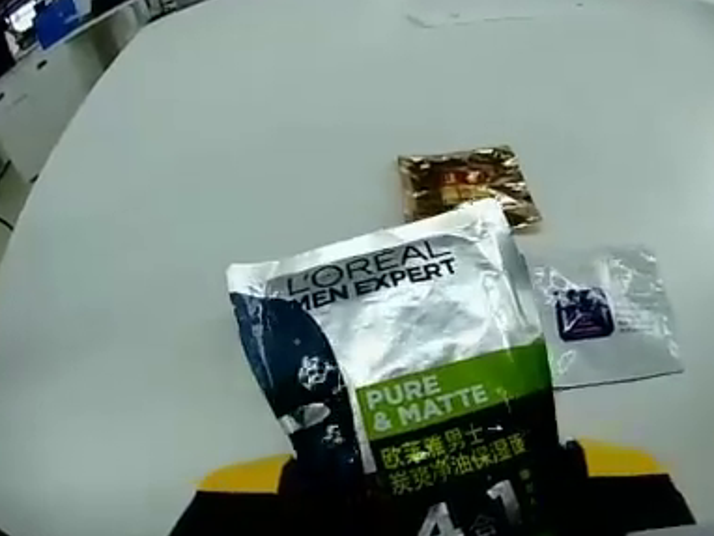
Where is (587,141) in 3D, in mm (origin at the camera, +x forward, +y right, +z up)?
(205, 139, 80)

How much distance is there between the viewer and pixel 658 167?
7.20 inches

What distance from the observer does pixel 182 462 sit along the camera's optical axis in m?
0.13

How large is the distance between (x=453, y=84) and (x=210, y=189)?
18.4cm

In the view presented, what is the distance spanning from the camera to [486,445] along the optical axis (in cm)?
11.3

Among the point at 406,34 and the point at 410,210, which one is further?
the point at 406,34

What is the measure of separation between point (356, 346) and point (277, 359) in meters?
0.03

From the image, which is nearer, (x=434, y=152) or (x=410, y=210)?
(x=410, y=210)

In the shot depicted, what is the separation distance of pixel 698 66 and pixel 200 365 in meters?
0.52

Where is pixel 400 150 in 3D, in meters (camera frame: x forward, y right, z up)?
(0.221, 0.024, 0.068)

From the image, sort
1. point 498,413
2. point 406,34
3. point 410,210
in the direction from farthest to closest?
point 406,34, point 410,210, point 498,413

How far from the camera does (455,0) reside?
0.40 meters

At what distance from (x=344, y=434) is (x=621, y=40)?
45.4cm

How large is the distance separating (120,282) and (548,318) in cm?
22.0

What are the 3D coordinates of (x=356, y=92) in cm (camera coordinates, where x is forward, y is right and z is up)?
(27.3, -0.4, 12.9)

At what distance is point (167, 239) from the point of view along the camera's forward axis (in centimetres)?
21.2

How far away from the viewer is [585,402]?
119 millimetres

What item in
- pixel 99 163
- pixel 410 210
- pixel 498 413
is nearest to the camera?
pixel 498 413

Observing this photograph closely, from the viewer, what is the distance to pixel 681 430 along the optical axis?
0.10 m

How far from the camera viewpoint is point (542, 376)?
0.12m

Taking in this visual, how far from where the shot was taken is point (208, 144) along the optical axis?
266 millimetres

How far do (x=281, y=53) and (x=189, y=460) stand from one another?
367 millimetres
